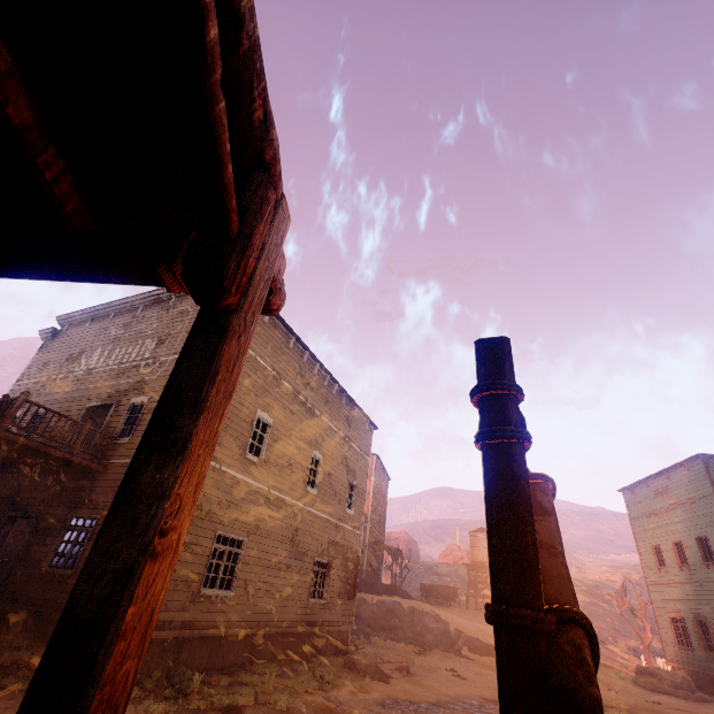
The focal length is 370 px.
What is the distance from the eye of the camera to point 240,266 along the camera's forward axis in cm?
124

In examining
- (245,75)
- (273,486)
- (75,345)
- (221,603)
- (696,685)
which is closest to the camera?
(245,75)

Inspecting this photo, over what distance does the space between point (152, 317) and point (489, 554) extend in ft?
58.9

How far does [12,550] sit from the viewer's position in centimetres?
1715

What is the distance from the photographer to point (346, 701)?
30.0 ft

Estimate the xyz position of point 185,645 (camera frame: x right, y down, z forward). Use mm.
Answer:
(-4399, 7410, 9407)

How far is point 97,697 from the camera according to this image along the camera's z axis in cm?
73

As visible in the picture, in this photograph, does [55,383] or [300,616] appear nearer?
[300,616]

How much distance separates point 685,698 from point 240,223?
27351 millimetres

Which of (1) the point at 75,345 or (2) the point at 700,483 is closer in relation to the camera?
(1) the point at 75,345

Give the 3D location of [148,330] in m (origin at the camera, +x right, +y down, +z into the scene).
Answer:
(-8.92, -1.12, 15.84)

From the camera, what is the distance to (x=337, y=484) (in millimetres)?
17674

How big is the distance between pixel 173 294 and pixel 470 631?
2412 centimetres

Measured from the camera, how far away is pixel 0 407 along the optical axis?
10.5 m

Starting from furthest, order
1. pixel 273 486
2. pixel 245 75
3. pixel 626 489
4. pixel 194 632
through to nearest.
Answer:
pixel 626 489 > pixel 273 486 > pixel 194 632 > pixel 245 75

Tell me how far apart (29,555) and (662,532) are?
3201cm

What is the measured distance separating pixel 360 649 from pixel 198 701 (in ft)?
41.1

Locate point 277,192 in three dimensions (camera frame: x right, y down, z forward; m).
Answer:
(-0.33, -0.68, 1.53)

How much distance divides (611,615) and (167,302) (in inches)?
2097

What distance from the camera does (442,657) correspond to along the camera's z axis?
61.7 ft

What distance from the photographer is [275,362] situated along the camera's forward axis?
14280mm

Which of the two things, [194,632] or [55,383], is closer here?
[194,632]

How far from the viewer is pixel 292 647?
13278mm
